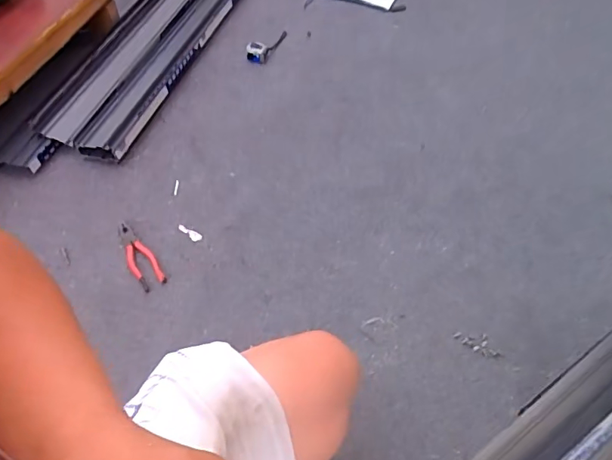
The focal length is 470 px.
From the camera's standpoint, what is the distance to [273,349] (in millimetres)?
630

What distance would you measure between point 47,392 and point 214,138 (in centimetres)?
107.5

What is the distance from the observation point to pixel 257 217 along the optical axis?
108.9cm

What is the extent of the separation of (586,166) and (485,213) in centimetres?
33.2

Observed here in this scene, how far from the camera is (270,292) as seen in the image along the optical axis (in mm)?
973

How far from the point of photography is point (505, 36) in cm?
154.4

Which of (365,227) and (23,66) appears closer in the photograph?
(365,227)

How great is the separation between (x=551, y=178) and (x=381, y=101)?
0.492 m

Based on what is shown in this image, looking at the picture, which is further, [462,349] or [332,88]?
[332,88]

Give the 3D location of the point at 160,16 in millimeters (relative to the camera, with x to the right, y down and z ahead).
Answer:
(-506, -742, 1643)

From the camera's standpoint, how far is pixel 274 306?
962 millimetres

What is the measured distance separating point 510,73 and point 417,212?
2.203ft

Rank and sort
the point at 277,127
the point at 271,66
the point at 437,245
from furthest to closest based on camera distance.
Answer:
the point at 271,66
the point at 277,127
the point at 437,245

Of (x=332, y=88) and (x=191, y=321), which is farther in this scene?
(x=332, y=88)

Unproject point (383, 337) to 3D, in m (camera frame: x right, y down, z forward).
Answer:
(0.151, 0.208, 0.919)

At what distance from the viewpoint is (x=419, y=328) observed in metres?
0.929

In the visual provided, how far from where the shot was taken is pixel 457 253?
1.042 meters

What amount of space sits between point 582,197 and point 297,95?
785 millimetres

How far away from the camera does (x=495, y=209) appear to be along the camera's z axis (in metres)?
1.119

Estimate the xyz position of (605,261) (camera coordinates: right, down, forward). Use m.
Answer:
(0.642, 0.067, 1.012)

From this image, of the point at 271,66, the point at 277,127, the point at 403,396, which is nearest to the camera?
the point at 403,396

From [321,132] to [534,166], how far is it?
553mm

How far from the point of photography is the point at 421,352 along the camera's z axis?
0.897 meters
